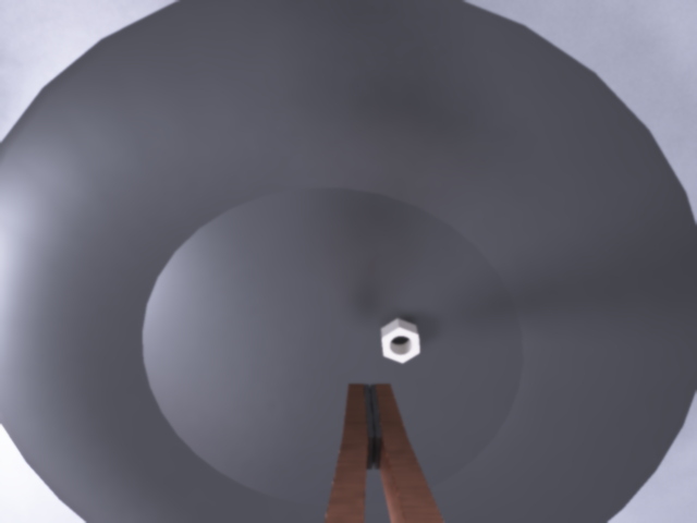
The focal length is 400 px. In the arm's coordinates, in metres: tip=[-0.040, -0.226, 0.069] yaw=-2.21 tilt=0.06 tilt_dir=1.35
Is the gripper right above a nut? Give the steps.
Nut: pixel (402, 349)
Going straight down, the gripper lands at: (367, 344)
Offset right in the image ≈ 0.013 m
Offset up in the image ≈ 0.001 m
Image right, in the arm's axes = (cos(yaw), sin(yaw)) = (cos(-2.21), sin(-2.21)) = (-0.597, -0.803)
Image up, in the arm's axes = (-sin(yaw), cos(yaw)) = (0.803, -0.597)
Move = offset right × image right + offset up × image up = 0.013 × (-0.597, -0.803) + 0.001 × (0.803, -0.597) = (-0.007, -0.011) m
Target = tip + move = (-0.040, -0.226) + (-0.007, -0.011) = (-0.047, -0.237) m
Distance to move = √((-0.007)² + (-0.011)²) = 0.013 m
Lined up (within 0.02 m)? 0.013 < 0.02, so yes
